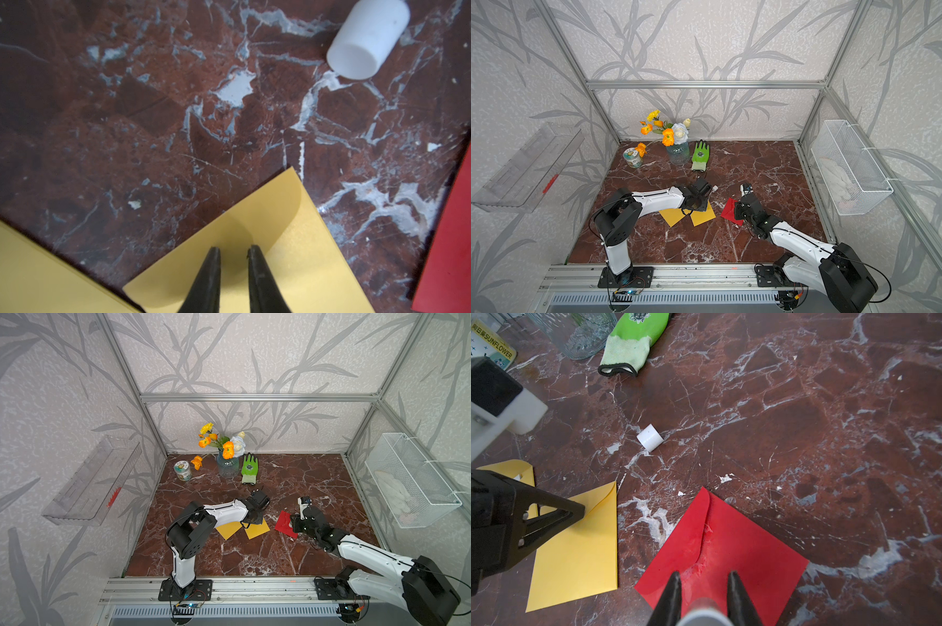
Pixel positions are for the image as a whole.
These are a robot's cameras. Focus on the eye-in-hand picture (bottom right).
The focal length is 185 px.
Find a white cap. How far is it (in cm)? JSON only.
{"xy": [651, 438], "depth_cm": 21.2}
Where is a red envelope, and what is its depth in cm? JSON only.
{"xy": [745, 550], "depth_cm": 16.2}
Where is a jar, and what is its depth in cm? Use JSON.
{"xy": [489, 349], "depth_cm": 38.4}
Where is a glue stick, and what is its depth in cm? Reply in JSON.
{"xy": [704, 619], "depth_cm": 6.7}
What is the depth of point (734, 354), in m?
0.253
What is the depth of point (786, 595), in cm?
14.4
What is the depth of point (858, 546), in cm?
14.5
